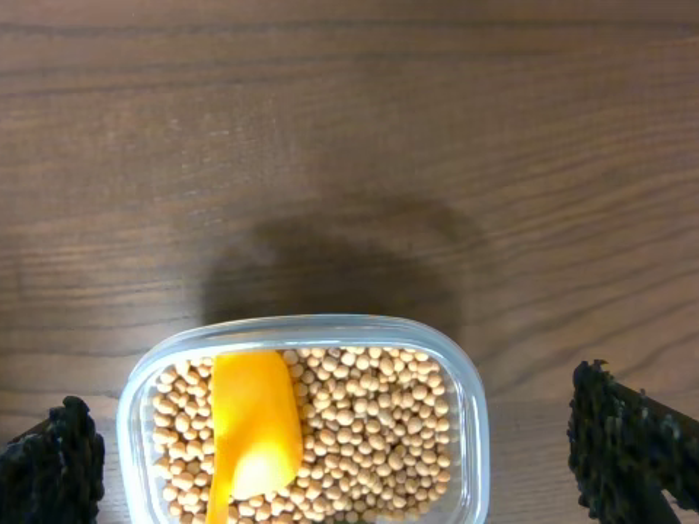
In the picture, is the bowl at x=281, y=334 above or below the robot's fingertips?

In the picture, the bowl at x=281, y=334 is above the robot's fingertips.

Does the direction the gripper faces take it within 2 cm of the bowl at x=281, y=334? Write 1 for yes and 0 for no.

0

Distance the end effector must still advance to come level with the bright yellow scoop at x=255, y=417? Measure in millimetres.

The bright yellow scoop at x=255, y=417: 78 mm.

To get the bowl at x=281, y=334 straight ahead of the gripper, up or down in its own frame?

To aim directly at the bowl at x=281, y=334, the end effector must shift, in its own frame, down.

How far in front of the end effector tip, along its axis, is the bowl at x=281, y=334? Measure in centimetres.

9.7 cm from the fingertips.

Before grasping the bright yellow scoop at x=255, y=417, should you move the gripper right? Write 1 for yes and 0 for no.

0

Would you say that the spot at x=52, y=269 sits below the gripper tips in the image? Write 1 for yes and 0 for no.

0.

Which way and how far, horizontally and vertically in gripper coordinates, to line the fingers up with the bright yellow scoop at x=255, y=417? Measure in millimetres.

The gripper should go 26 mm to the left and 69 mm down.

